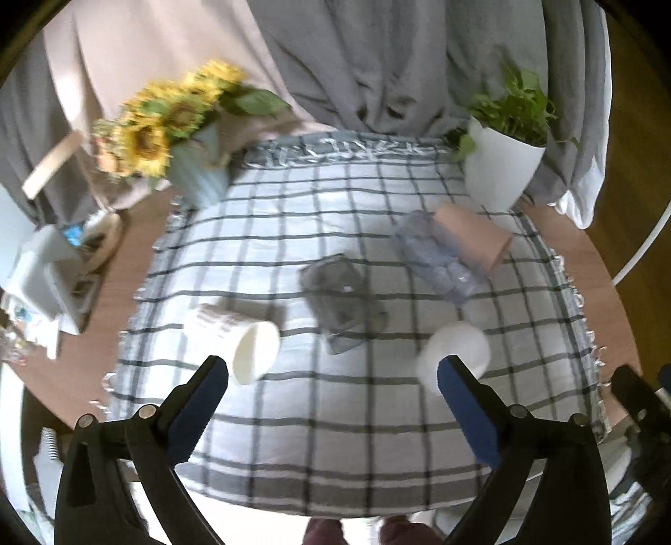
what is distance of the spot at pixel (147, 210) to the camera About 0.495 m
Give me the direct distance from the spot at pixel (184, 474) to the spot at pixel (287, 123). About 0.638 m
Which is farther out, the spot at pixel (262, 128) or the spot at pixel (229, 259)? The spot at pixel (262, 128)
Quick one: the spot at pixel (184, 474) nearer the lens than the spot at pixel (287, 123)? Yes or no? Yes
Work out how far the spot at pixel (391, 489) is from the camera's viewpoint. About 0.188 m
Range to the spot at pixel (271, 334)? About 0.267 m
